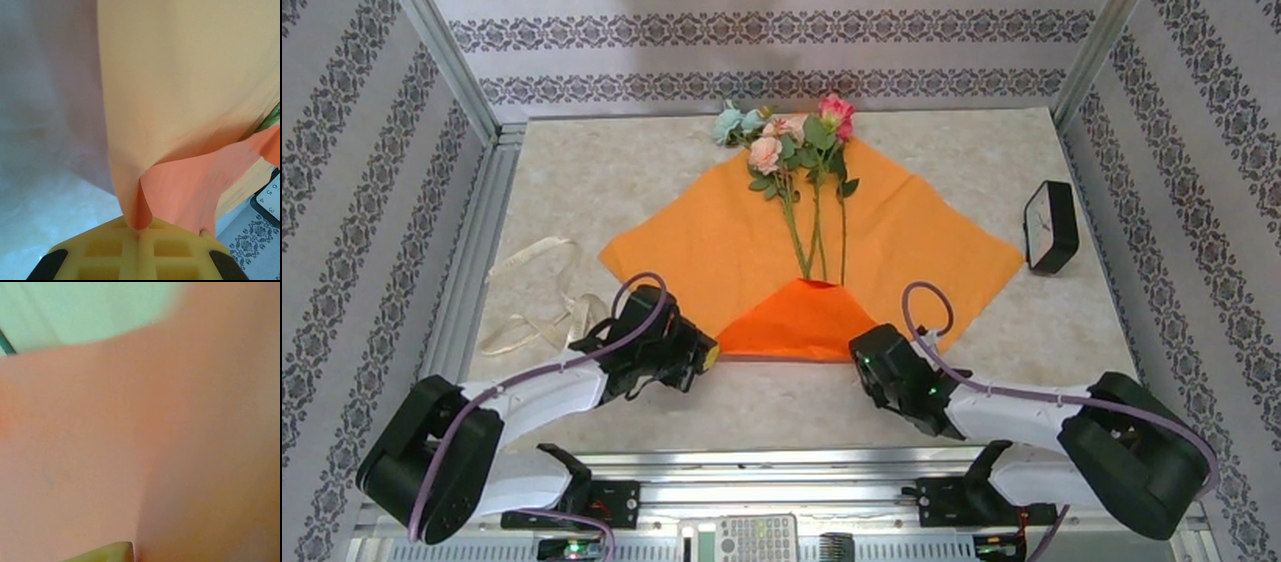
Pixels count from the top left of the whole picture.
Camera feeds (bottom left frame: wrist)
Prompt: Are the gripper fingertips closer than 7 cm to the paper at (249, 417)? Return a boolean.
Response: true

